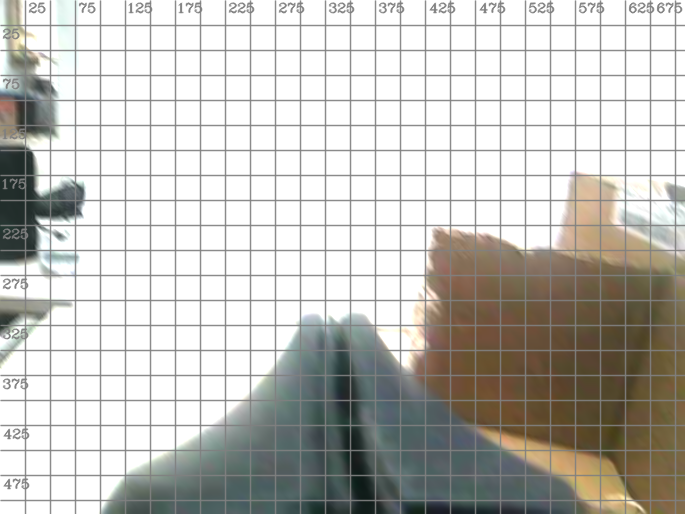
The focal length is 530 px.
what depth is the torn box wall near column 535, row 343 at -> ~47.2cm
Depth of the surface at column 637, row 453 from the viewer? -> ~44.7cm
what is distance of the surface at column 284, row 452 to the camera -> ~6.1cm
